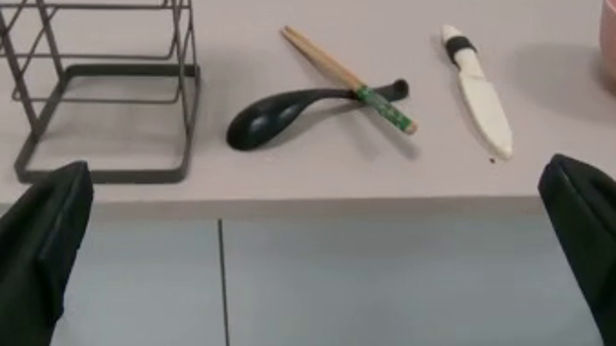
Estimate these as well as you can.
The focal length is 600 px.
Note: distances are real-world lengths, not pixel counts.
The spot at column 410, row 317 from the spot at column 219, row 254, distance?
18.0 cm
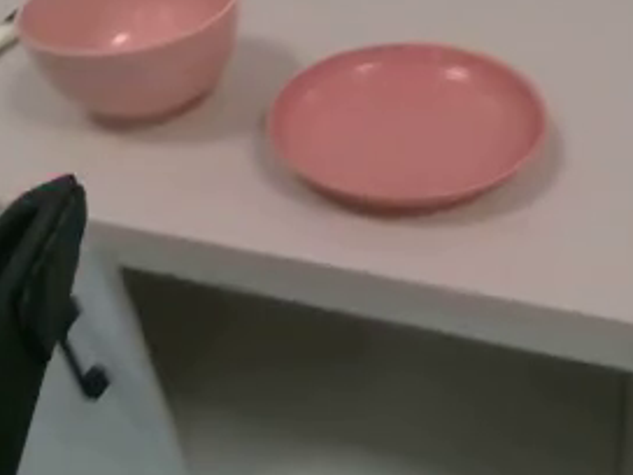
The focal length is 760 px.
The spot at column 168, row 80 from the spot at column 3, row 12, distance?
29.0 cm
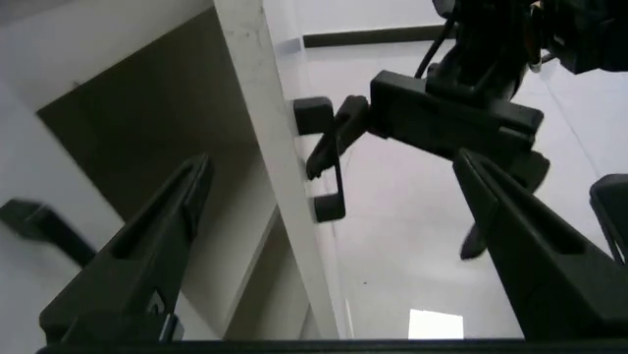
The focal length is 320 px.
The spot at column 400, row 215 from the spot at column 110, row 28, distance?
81.8 cm
